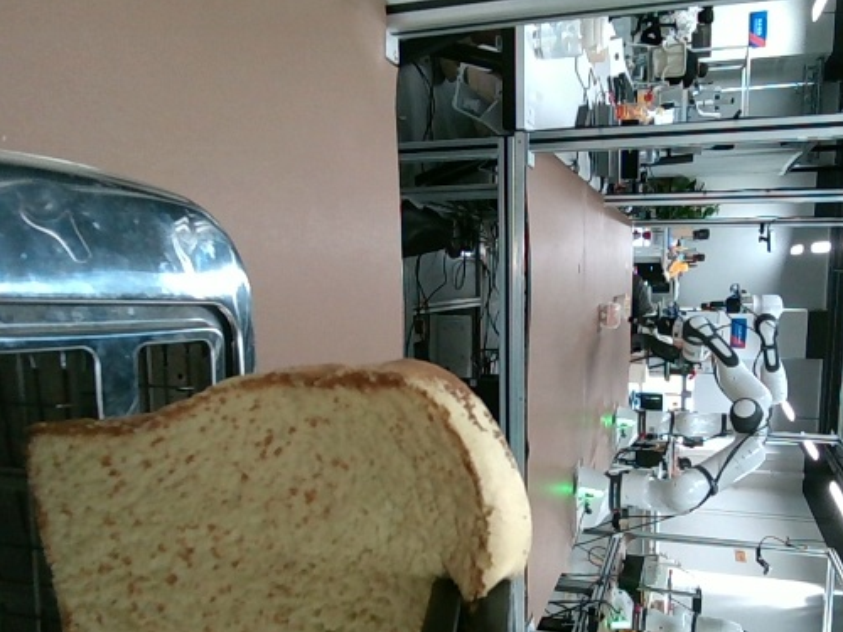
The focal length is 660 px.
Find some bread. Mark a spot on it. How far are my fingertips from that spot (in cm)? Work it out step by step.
Where the fingertips would meet: at (471, 614), depth ≈ 16.4 cm
Bread: at (258, 533), depth ≈ 15.7 cm
Forward = object depth - fingertip depth = 15.7 - 16.4 = -0.7 cm
Right of the fingertips ≈ -5.1 cm
Down from the fingertips ≈ -2.2 cm
Straight-line distance = sqrt(forward^2 + right^2 + down^2) = sqrt((-0.7)^2 + (-5.1)^2 + (-2.2)^2) = 5.6 cm
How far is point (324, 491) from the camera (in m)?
0.154
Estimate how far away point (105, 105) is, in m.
0.400
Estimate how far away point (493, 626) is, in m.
0.135
